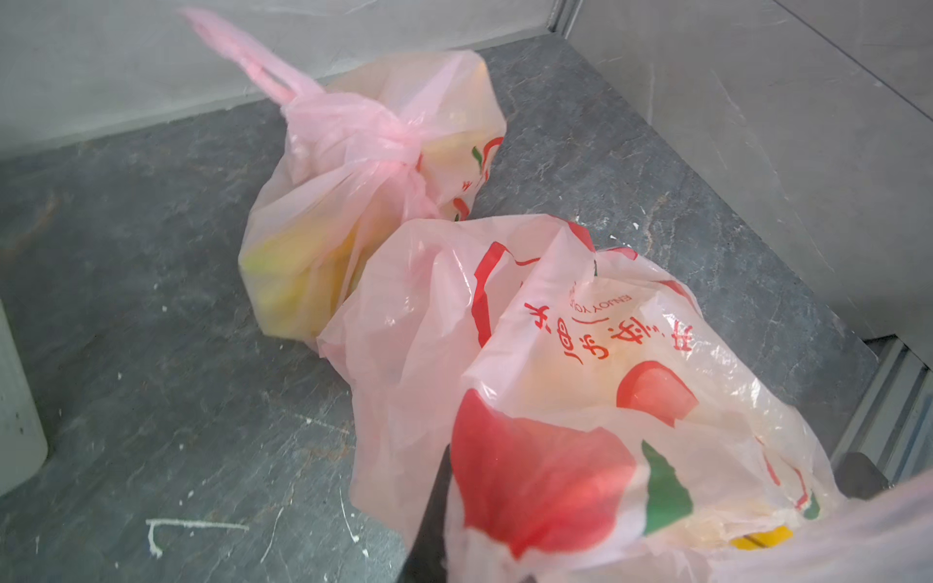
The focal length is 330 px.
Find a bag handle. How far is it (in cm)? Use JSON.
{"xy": [280, 79], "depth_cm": 23.7}
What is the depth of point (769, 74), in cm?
46.2
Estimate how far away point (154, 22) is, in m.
0.339
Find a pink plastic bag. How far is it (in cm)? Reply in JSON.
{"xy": [393, 140], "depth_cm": 23.4}
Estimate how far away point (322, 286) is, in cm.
24.4
